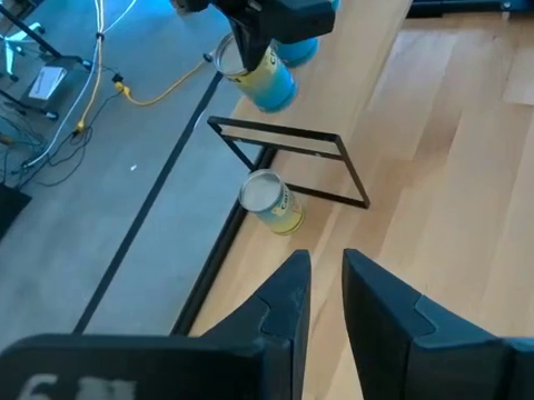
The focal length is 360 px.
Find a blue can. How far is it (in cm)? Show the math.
Position in the image: (266, 83)
Edge pixels: (240, 89), (274, 51)
Apparent size = sqrt((274 - 240)^2 + (89 - 51)^2) = 51 px
True size: about 6.2 cm
Distance = focal length * true size / apparent size = 360 * 6.2 / 51 = 43.8 cm
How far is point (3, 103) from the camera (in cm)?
287.2
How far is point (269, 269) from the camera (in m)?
0.569
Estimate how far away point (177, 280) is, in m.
1.632
